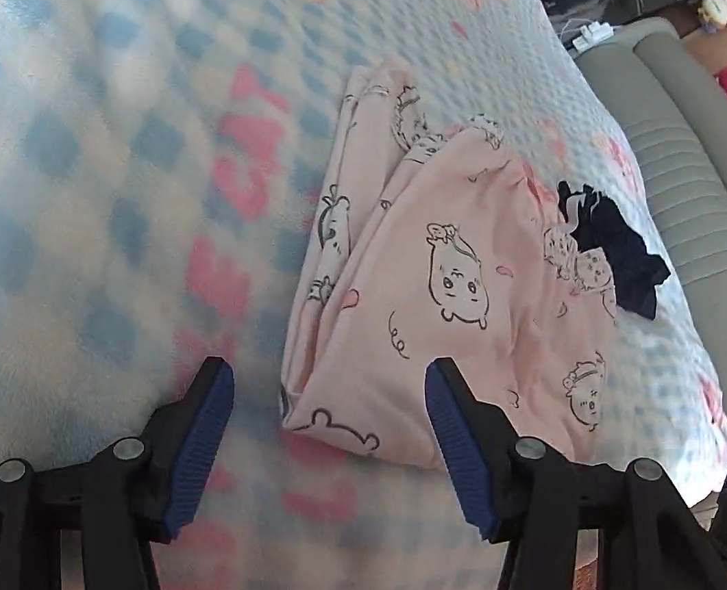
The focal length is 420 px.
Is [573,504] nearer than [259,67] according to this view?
Yes

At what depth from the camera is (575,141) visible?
0.681 m

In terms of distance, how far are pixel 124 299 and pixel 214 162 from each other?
0.054 meters

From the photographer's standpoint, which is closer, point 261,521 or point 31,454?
point 31,454

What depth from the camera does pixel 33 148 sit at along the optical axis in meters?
0.070

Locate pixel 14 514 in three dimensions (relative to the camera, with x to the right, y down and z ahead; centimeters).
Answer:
(-5.6, 3.9, 4.5)

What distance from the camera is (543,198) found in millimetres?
432

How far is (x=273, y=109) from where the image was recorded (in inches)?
5.80

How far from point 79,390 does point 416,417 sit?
10.2cm

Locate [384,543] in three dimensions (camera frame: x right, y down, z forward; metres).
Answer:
(0.009, 0.087, 0.129)

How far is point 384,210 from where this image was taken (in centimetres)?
15.6

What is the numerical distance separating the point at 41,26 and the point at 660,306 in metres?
0.770

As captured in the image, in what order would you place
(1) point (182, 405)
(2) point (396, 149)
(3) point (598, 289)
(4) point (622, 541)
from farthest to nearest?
1. (3) point (598, 289)
2. (2) point (396, 149)
3. (1) point (182, 405)
4. (4) point (622, 541)

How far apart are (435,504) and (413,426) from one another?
0.043 m

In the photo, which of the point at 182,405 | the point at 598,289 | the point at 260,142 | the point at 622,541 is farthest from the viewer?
the point at 598,289

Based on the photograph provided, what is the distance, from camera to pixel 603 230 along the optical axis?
0.482 meters

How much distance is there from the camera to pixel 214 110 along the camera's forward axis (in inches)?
4.93

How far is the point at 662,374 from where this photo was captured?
43.4cm

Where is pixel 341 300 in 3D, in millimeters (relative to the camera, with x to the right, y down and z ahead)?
(-7, 2, 132)

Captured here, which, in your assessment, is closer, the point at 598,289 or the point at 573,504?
the point at 573,504

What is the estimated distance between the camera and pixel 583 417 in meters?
0.217

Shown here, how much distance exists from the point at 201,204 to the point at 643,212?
0.889 meters

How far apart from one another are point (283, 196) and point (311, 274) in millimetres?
29
